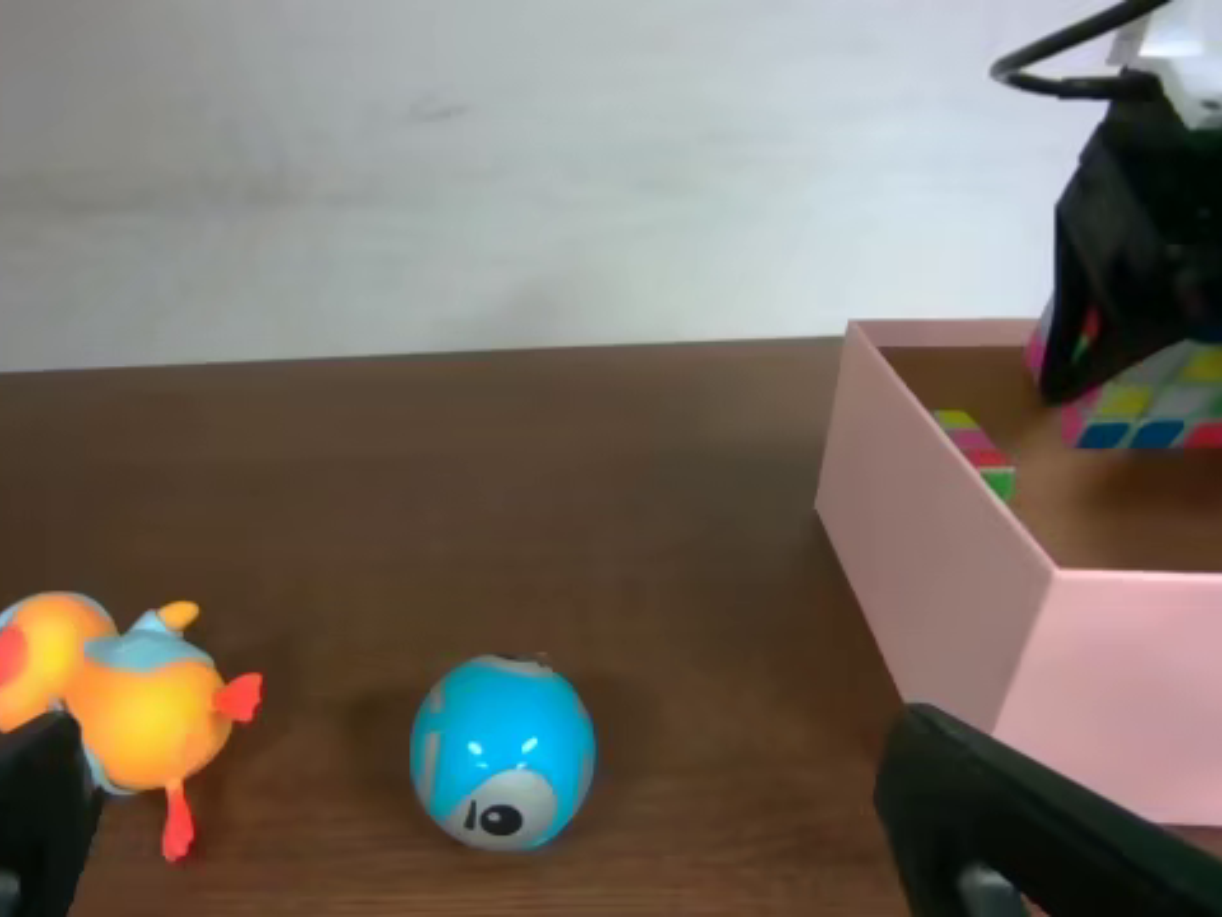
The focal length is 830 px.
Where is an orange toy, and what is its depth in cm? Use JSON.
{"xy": [138, 686], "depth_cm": 27.3}
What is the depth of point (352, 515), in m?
0.44
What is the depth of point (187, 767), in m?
0.28
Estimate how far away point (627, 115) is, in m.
0.54
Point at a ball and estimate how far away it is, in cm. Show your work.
Pixel: (500, 727)
Endpoints: (502, 655), (502, 849)
Apparent span = 849 - 655 = 194 px
Real span ≈ 5.7 cm
Distance = focal length * real span / apparent span = 830 * 5.7 / 194 = 24.4 cm
